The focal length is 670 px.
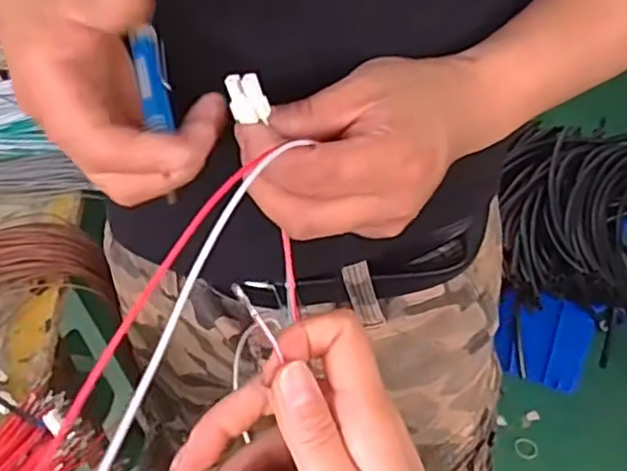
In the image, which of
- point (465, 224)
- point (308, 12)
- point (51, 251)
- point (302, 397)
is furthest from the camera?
point (51, 251)

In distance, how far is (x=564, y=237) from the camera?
4.368 ft

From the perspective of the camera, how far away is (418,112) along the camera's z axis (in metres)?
0.289

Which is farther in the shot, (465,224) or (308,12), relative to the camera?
(465,224)

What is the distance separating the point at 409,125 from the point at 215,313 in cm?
31.8

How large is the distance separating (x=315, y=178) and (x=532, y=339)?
1.213m

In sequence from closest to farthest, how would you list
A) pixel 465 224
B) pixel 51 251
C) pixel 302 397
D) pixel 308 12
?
pixel 302 397, pixel 308 12, pixel 465 224, pixel 51 251

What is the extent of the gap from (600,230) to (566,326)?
21.0cm

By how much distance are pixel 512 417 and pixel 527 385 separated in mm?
77

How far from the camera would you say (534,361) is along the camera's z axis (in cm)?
140.9

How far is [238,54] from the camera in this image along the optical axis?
1.293 ft

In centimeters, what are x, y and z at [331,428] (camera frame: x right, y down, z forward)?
(0.7, 7.5, 25.9)

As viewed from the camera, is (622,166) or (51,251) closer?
(51,251)

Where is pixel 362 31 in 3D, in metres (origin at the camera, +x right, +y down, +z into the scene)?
(0.028, -0.118, 0.385)

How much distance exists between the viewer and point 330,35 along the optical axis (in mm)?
389

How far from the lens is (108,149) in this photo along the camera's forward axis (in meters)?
0.261

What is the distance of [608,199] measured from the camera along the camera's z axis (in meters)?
1.426

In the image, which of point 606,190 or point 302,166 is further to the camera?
point 606,190

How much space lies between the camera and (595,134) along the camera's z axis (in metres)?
1.670

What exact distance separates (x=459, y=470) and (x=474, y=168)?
0.337 metres

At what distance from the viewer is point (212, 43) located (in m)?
0.393

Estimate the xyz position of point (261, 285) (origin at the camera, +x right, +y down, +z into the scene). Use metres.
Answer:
(-0.040, 0.038, 0.508)

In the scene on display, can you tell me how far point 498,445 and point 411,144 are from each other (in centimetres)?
122.5
